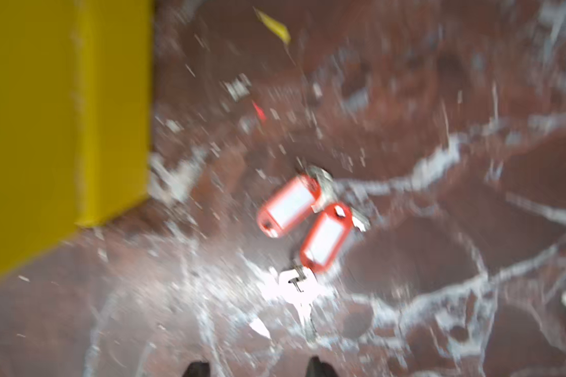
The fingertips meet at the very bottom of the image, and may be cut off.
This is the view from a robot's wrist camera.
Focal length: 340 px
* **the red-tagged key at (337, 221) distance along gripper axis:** 13.0 centimeters.
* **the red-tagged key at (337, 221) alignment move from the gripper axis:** 5.2 centimeters right and 3.5 centimeters down.
